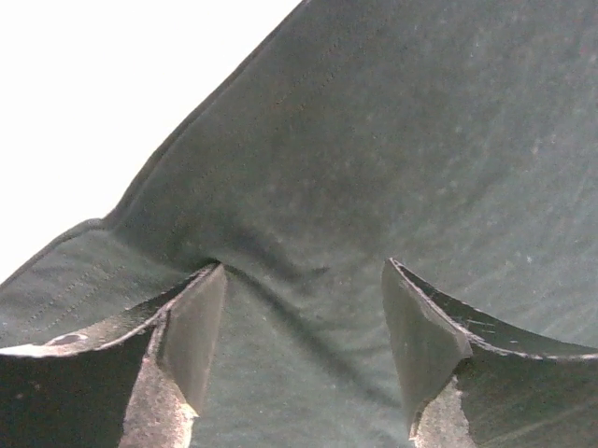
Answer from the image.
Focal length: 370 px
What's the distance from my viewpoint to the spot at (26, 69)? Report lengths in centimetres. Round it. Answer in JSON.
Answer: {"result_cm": 11}
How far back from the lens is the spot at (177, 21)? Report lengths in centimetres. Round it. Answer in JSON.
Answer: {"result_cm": 11}
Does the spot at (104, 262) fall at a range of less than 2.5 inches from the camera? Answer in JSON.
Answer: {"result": false}
